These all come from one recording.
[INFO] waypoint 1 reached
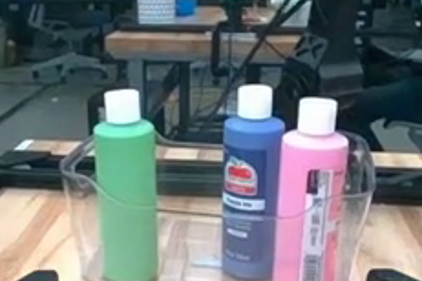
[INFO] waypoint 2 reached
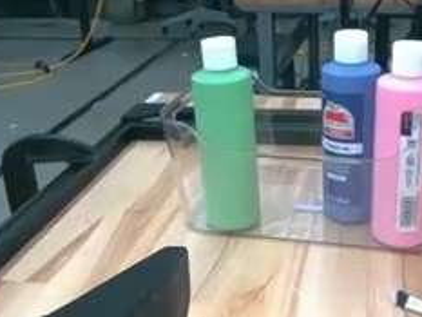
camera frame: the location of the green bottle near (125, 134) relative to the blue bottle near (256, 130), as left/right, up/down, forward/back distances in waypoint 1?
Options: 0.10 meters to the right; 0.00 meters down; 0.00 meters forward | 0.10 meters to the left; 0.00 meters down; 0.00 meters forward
0.10 meters to the left; 0.00 meters down; 0.00 meters forward

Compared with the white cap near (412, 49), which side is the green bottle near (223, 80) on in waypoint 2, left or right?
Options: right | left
left

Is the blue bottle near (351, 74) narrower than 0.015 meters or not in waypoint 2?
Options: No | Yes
No

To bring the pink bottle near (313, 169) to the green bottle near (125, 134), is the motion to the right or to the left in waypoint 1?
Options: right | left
left

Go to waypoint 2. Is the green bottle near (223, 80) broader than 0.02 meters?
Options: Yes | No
Yes

